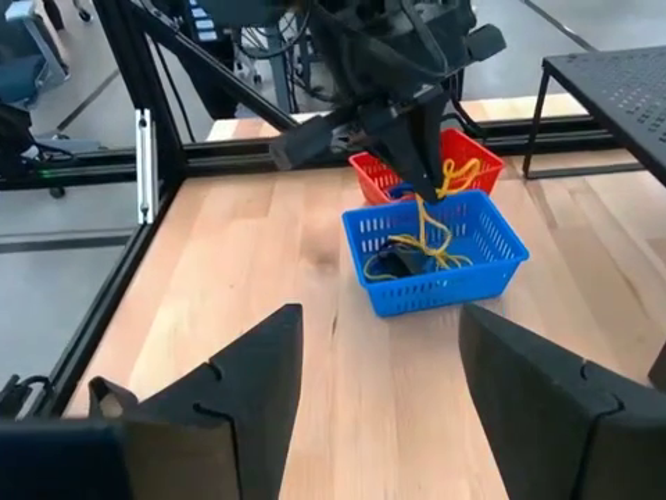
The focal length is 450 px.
**what depth is the blue basket at (437, 250) at
A. 45.6 centimetres B. 86.2 centimetres**
A

**I need the actual distance from the spot at pixel (319, 338) to the red basket at (464, 149), not the on-screen one.
A. 31.1 centimetres B. 22.0 centimetres**
A

**Which one is more in the foreground, the spot at pixel (430, 381) or the red basket at (464, 149)?
A. the red basket at (464, 149) B. the spot at pixel (430, 381)**
B

**Estimate the real-world distance between the spot at pixel (267, 353) and the blue basket at (437, 250).
A. 8.5 centimetres B. 39.6 centimetres C. 4.0 centimetres D. 18.4 centimetres**
B

**How much extra distance from the camera does the spot at pixel (319, 338) have compared with the spot at pixel (267, 353)?
A. 69.7 centimetres B. 142.1 centimetres C. 34.2 centimetres**
C

